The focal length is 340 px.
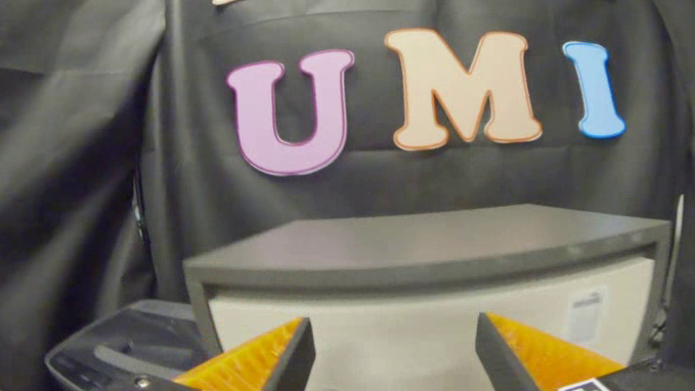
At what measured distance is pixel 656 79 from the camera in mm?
521

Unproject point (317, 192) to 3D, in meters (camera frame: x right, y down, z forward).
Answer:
(-0.057, -0.005, 0.637)

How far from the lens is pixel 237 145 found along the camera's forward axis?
659mm

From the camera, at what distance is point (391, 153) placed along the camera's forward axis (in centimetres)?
61.6

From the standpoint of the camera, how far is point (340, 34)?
0.605 m

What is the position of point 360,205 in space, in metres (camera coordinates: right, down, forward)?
(0.024, 0.021, 0.623)

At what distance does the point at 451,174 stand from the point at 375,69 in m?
0.277

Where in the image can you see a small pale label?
[584, 316]

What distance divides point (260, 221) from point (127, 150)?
1.275ft

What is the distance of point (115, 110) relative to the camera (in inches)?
23.47

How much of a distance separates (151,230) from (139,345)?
0.305 m

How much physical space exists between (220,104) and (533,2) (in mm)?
756

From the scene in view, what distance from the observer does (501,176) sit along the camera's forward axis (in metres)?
0.594

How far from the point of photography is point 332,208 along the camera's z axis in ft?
2.070

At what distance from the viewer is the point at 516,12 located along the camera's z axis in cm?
56.1
